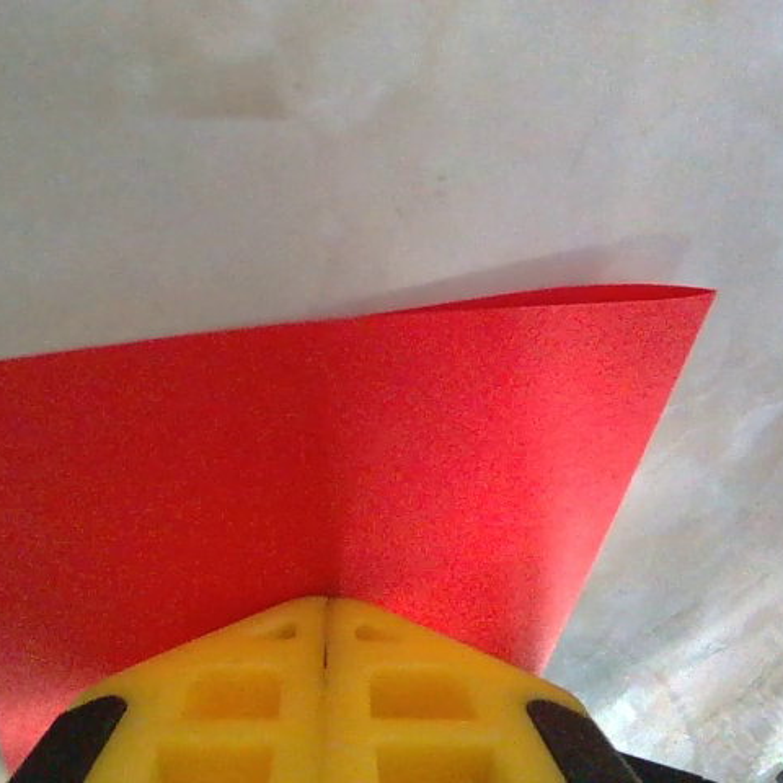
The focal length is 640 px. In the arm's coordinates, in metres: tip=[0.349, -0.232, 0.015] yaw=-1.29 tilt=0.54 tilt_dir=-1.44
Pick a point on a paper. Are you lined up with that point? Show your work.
Paper: pixel (300, 473)
Spot straight below the gripper: (322, 626)
Offset right in the image ~ -0.003 m
Offset up in the image ~ 0.031 m
Image right, in the arm's axes = (cos(yaw), sin(yaw)) = (cos(-1.29), sin(-1.29)) = (0.277, -0.961)
Image up, in the arm's axes = (-sin(yaw), cos(yaw)) = (0.961, 0.277)
Move = offset right * image right + offset up * image up = -0.003 * (0.277, -0.961) + 0.031 * (0.961, 0.277) = (0.029, 0.011) m
New position = tip + move = (0.349, -0.232) + (0.029, 0.011) = (0.378, -0.221) m
Length of the move = sqrt(0.029**2 + 0.011**2) = 0.031 m
Lined up (within 0.02 m)? 0.031 >= 0.02, so no
